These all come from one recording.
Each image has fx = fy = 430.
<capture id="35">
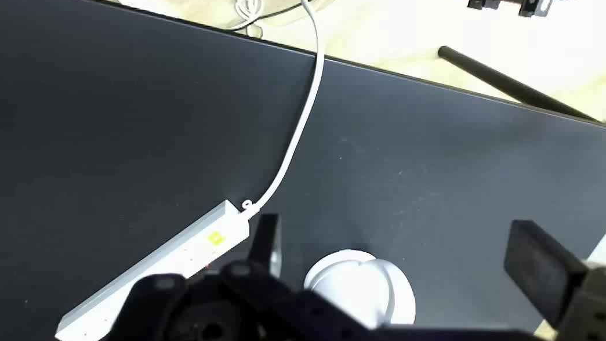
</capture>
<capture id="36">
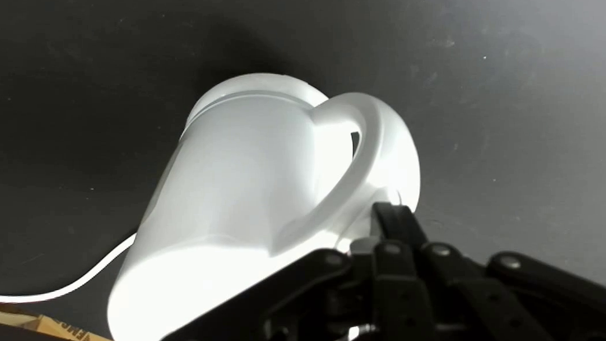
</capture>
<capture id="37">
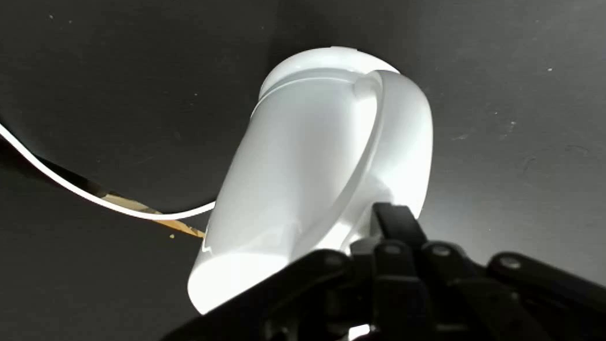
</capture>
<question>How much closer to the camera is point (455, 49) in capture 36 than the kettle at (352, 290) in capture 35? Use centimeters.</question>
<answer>32.5 centimeters</answer>
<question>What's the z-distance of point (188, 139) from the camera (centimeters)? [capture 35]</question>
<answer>around 55.3 centimeters</answer>
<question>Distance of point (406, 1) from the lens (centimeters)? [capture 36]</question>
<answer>around 28.3 centimeters</answer>
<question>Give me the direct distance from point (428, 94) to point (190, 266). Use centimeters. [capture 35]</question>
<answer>around 41.5 centimeters</answer>
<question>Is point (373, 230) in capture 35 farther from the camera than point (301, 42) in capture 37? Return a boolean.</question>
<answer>true</answer>
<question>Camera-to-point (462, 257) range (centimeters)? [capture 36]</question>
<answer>around 12.5 centimeters</answer>
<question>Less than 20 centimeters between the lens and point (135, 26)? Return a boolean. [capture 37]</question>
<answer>false</answer>
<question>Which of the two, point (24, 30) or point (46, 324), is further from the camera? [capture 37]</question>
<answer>point (46, 324)</answer>
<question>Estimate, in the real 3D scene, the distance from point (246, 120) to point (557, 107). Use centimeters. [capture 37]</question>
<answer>around 24.6 centimeters</answer>
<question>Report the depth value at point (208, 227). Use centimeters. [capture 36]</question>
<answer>around 18.5 centimeters</answer>
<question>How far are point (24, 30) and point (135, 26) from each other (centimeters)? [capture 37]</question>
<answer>around 10.4 centimeters</answer>
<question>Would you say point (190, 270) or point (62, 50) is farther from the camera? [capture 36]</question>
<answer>point (62, 50)</answer>
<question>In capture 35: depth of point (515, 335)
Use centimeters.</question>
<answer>around 9.2 centimeters</answer>
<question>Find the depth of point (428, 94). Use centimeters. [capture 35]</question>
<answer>around 57.7 centimeters</answer>
